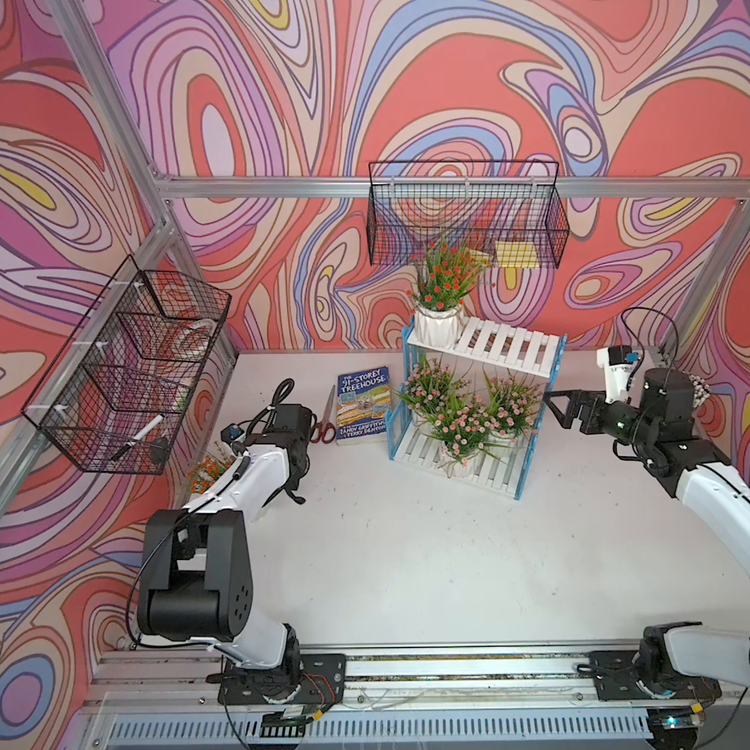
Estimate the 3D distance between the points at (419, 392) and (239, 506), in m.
0.480
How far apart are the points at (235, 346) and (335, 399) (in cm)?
35.5
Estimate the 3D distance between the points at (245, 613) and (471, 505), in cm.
54.5
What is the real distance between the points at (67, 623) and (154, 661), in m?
0.154
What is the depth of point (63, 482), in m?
0.700
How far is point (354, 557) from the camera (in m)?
1.369
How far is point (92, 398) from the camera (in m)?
0.713
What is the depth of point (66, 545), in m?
0.704
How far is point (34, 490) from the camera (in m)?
0.643
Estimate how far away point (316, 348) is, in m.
1.261
